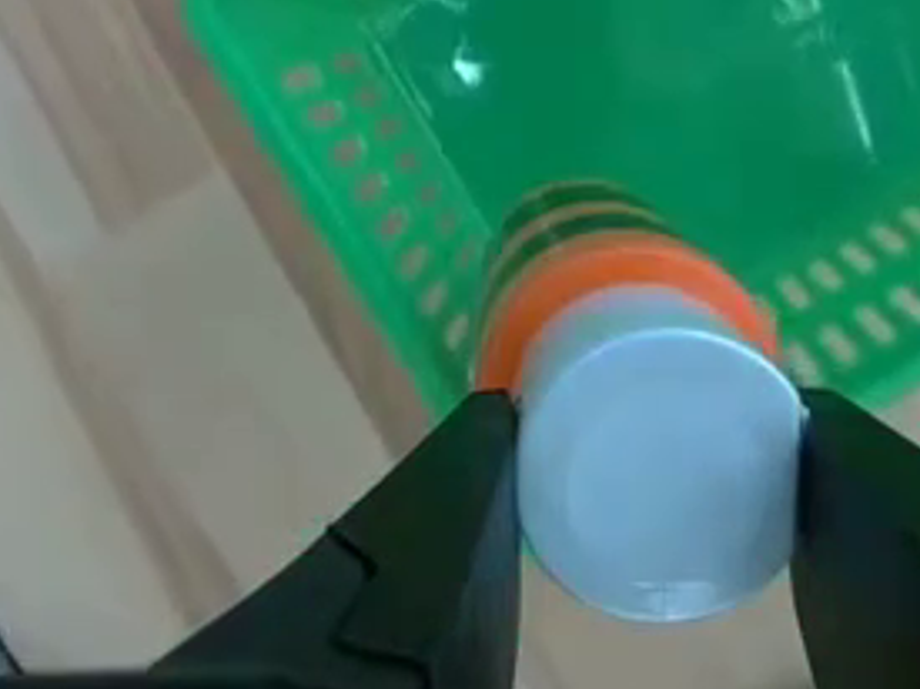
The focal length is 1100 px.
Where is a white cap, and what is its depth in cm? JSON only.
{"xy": [660, 419], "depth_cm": 9.3}
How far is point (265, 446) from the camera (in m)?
0.232
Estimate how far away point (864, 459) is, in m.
0.087
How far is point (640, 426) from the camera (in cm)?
9.3
